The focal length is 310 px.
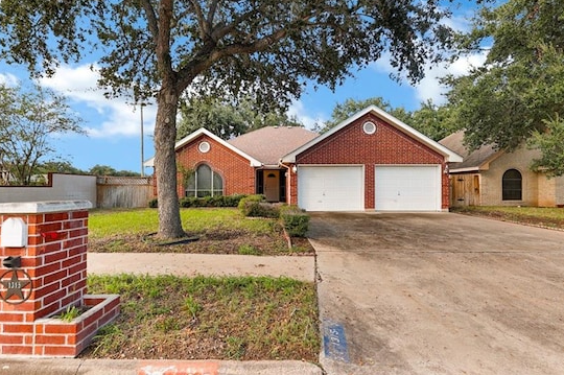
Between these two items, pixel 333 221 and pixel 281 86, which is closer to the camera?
pixel 281 86

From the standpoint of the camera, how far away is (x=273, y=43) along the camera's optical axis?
7.32 m

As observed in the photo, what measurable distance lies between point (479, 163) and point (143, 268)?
18570mm

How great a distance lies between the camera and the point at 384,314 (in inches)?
141

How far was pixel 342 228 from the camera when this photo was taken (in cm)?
987

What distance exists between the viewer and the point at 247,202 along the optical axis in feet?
38.4

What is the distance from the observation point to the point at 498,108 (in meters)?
14.8

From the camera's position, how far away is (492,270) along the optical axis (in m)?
5.33

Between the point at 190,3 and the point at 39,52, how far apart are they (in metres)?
4.11

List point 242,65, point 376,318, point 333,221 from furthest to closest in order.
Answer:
point 333,221, point 242,65, point 376,318

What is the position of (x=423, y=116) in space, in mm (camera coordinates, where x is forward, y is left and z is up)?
(31000, -13950, 7019)

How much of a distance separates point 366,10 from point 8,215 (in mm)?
6869

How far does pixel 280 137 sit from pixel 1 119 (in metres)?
15.3

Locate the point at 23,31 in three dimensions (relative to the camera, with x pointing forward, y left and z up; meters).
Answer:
(7.07, 5.91, 3.56)

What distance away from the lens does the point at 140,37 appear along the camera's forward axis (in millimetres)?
8938

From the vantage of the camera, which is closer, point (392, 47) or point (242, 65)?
point (392, 47)

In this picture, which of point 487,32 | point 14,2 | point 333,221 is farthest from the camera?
point 487,32

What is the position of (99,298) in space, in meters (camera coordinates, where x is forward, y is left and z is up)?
(3.09, 1.80, -1.09)

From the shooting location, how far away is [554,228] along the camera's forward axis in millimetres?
9727

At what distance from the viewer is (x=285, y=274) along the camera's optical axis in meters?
4.89

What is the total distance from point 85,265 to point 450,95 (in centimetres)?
1935

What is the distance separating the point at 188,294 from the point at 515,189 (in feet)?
65.3

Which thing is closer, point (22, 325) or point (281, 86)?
point (22, 325)
